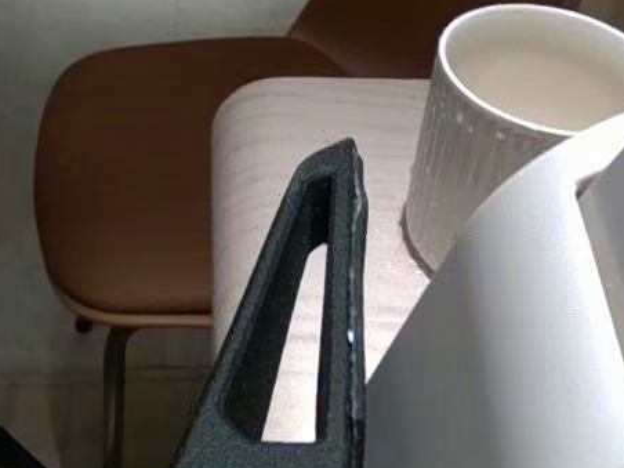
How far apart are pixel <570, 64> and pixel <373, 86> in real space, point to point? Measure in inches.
About 5.9 inches.

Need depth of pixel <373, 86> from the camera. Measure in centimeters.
Looks like 52.2 centimeters.

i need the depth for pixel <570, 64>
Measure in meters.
Maybe 0.397 meters.

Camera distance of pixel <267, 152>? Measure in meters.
Somewhere near 0.483 meters.

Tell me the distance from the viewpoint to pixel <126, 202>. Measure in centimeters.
Estimated at 89.2 centimeters.

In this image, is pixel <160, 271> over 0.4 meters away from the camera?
Yes

